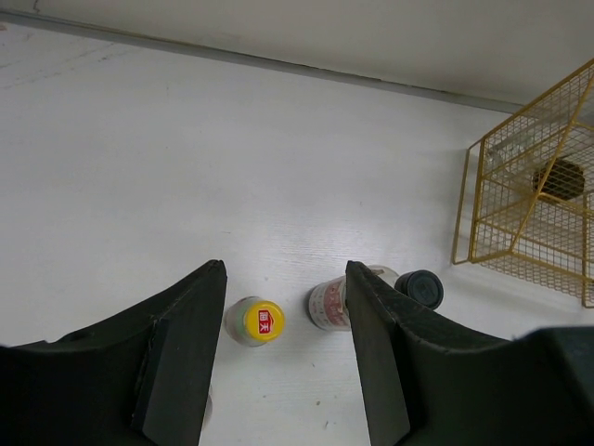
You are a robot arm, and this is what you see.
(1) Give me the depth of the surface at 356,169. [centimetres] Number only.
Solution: 56.6
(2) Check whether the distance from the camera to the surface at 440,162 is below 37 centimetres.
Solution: No.
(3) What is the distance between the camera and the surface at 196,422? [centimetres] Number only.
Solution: 10.7
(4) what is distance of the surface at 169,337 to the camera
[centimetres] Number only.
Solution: 8.5
